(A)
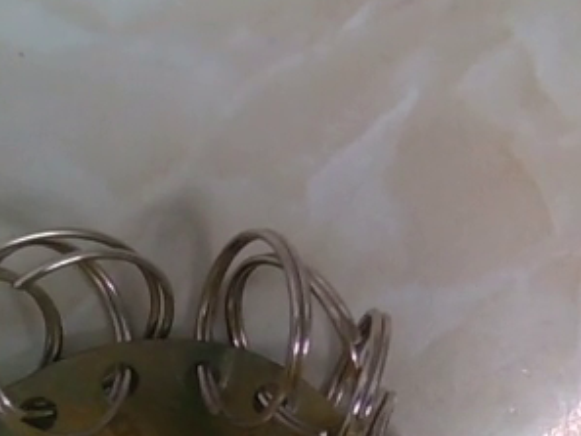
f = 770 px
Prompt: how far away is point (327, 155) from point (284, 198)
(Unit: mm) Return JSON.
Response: {"answer_mm": 8}

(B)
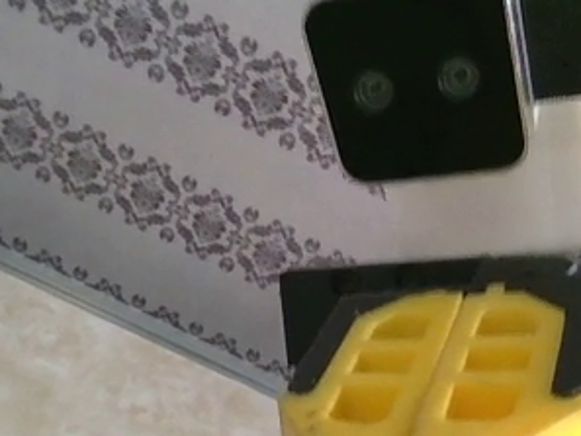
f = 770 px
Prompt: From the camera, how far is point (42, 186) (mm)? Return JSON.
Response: {"answer_mm": 713}

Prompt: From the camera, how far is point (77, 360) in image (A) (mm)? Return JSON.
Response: {"answer_mm": 91}

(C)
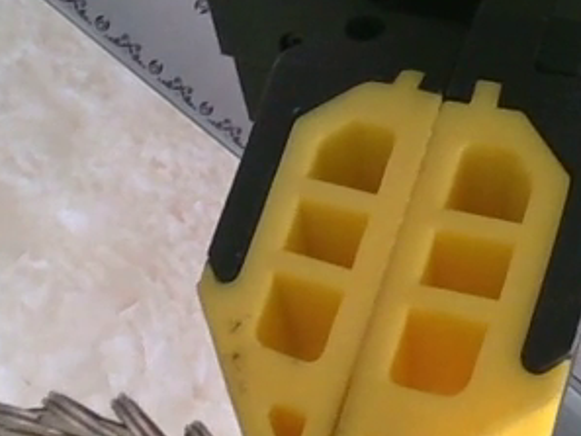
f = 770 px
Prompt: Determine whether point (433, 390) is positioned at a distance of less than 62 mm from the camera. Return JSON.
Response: {"answer": false}

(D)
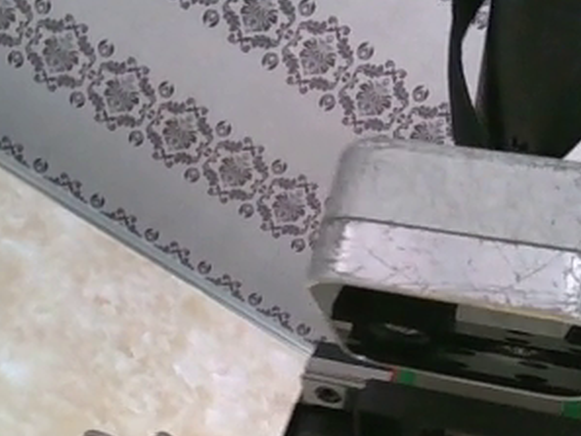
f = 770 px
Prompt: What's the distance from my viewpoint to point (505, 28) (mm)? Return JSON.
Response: {"answer_mm": 179}

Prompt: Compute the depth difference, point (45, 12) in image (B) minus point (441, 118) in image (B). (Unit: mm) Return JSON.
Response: {"answer_mm": 488}

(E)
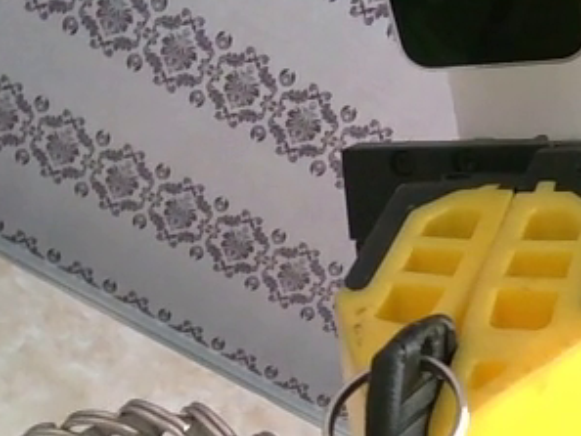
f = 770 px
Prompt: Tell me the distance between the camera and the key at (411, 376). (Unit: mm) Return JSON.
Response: {"answer_mm": 108}

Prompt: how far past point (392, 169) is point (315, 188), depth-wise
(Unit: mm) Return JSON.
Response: {"answer_mm": 504}

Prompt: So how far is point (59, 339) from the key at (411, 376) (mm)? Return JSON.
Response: {"answer_mm": 552}

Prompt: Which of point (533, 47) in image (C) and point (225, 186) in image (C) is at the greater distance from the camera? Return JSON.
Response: {"answer": "point (225, 186) in image (C)"}

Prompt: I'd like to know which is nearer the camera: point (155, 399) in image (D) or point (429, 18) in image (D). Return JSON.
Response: {"answer": "point (155, 399) in image (D)"}

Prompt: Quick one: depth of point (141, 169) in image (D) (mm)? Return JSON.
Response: {"answer_mm": 739}

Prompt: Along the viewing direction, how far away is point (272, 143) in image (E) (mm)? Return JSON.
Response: {"answer_mm": 684}

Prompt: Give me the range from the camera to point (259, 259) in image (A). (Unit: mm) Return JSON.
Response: {"answer_mm": 99}

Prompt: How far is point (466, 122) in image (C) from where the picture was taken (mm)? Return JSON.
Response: {"answer_mm": 105}

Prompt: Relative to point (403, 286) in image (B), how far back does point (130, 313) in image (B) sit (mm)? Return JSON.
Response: {"answer_mm": 560}

